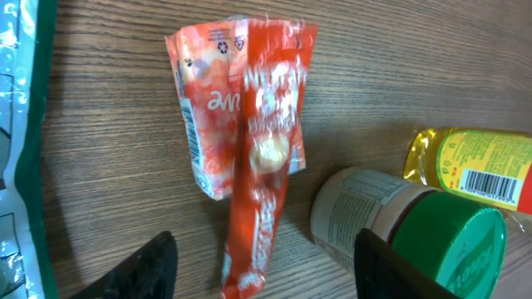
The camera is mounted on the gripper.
To get the green packet located at 28,16 more centred, should the arm rotate the camera a bit left?
yes

Does nudging the green packet located at 28,16 on its left side, as the camera sees it, move it closer or farther, relative to the orange-red plastic snack packet located at 281,38?
closer

